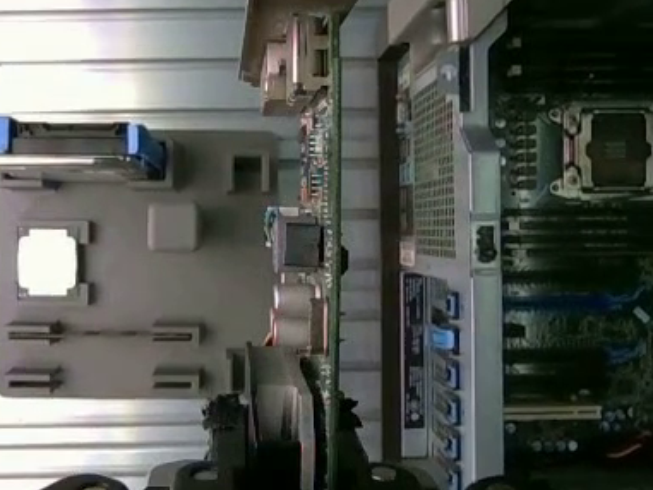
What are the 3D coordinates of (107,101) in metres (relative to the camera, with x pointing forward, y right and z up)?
(0.510, -0.171, 0.112)

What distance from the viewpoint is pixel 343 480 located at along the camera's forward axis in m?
0.118

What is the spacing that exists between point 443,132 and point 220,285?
20.7cm

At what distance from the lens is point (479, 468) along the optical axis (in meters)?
0.377

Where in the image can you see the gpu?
[323, 153]

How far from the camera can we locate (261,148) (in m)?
0.519

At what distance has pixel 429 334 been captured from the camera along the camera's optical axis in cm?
52.6

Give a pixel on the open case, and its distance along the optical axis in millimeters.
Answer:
(437,172), 427 millimeters

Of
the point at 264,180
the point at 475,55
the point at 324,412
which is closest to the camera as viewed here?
the point at 324,412

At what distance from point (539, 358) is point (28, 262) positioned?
0.394 meters

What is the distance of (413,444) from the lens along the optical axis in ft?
1.698

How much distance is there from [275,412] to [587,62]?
48.4 cm

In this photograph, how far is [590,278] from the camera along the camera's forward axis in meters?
0.540

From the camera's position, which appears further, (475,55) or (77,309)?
(77,309)

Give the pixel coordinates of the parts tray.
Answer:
(125,274)

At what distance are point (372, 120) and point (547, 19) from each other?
0.146 m

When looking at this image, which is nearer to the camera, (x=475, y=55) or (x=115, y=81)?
(x=475, y=55)

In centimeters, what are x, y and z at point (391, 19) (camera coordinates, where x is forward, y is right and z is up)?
(47.7, 4.5, 15.8)

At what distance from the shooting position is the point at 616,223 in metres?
0.541

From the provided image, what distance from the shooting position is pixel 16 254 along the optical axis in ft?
1.607
